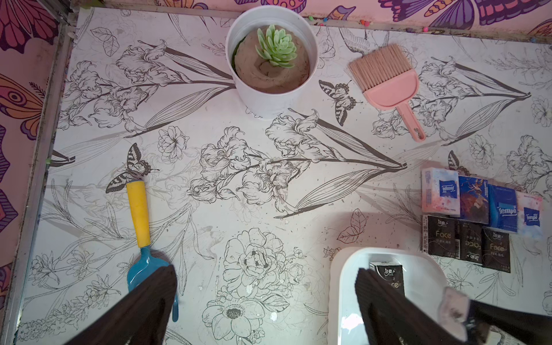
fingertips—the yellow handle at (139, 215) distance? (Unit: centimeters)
30.1
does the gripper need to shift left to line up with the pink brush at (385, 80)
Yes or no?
no
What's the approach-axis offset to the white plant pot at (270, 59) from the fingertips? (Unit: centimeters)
23.4
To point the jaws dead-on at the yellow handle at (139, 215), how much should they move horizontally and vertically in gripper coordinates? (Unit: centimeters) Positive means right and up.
(-20.8, -11.4)
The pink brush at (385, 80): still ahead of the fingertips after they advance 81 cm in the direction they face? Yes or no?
no
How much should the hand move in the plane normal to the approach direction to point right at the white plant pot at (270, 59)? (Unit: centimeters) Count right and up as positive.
(0.3, 9.3)
